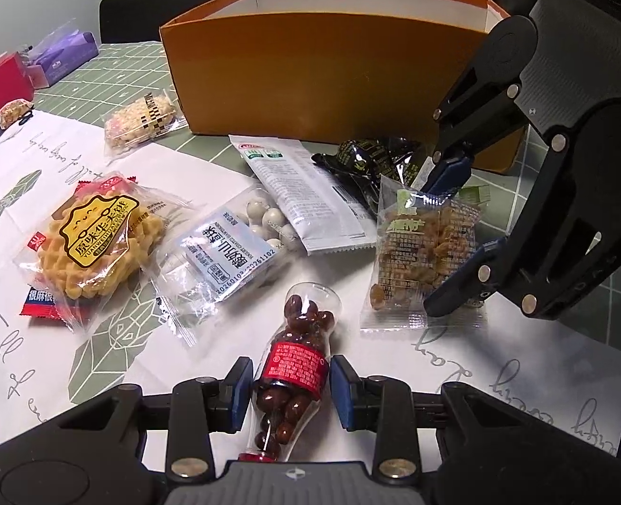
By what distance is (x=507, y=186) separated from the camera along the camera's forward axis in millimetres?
254

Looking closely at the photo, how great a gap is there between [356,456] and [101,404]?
11.8cm

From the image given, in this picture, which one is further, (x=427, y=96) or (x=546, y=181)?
(x=427, y=96)

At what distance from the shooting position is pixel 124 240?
0.202 m

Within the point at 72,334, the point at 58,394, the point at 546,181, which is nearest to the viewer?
the point at 546,181

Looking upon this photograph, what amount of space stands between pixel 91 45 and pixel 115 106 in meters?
0.414

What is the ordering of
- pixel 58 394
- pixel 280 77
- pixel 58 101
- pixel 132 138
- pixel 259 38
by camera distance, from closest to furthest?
pixel 58 394 → pixel 259 38 → pixel 280 77 → pixel 132 138 → pixel 58 101

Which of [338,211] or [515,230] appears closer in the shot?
[515,230]

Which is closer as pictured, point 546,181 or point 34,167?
point 546,181

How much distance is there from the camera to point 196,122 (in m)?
0.307

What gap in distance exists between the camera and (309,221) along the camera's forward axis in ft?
0.664

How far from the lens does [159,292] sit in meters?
0.208

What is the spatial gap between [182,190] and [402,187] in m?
0.175

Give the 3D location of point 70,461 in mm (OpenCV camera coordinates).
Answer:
(-45, 39, 46)

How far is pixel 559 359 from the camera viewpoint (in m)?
0.163

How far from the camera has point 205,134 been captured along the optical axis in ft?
1.039

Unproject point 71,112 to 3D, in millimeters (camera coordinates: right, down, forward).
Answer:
(-359, -223, 421)

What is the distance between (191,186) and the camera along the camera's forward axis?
10.68 inches

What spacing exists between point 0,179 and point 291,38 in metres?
0.421

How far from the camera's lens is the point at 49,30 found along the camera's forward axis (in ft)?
2.162

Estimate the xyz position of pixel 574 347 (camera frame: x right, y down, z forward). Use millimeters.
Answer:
(163, 54, 167)

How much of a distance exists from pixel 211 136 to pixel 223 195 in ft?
0.297

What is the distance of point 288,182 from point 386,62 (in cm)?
11.4
